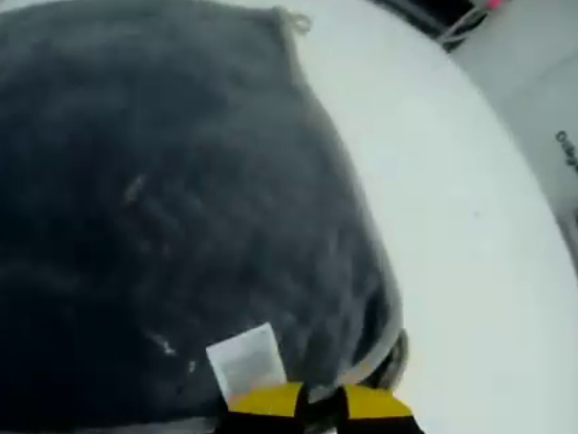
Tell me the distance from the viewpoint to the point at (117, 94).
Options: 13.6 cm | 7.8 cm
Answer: 13.6 cm
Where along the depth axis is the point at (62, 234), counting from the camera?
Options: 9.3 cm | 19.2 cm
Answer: 9.3 cm
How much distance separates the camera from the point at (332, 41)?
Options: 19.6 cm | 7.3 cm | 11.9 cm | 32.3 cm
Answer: 32.3 cm
